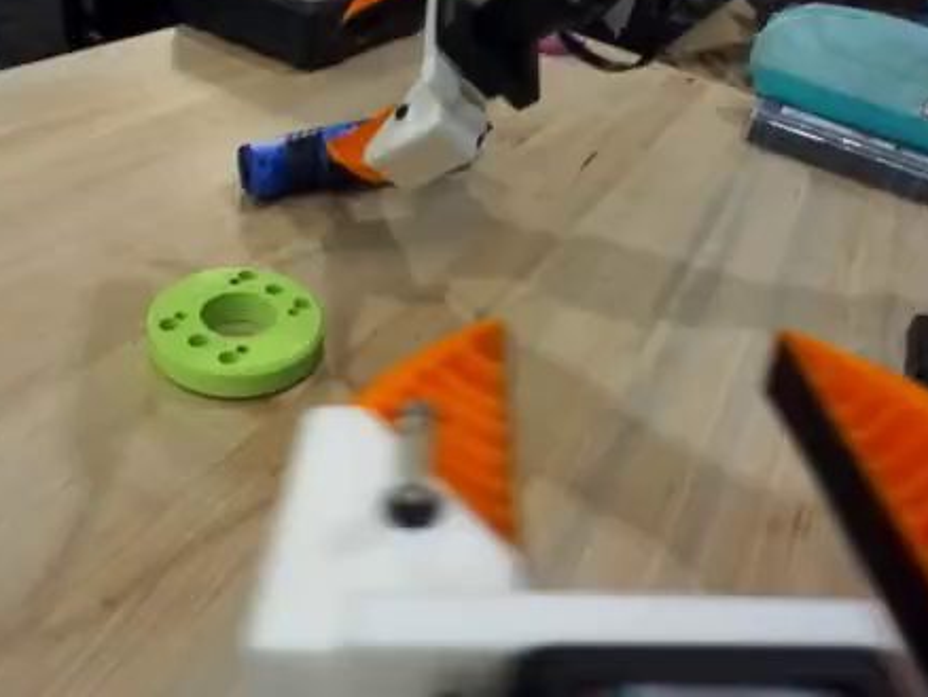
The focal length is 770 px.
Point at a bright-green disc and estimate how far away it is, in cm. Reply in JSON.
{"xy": [234, 323], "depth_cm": 42.1}
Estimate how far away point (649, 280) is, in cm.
54.0
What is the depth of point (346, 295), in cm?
46.5
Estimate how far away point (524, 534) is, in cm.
34.9
